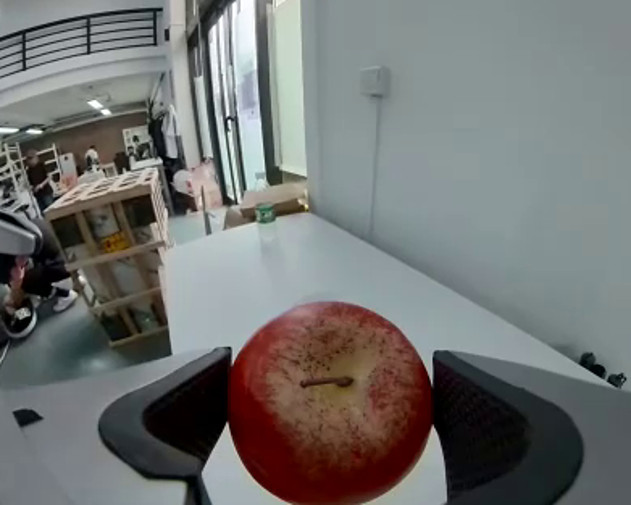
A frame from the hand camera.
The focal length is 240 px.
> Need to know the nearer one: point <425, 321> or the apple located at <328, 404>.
The apple located at <328, 404>
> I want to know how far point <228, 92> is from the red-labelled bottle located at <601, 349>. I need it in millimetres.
No red-labelled bottle visible
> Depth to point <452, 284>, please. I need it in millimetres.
Around 639 millimeters
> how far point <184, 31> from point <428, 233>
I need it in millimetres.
Around 4033 millimeters
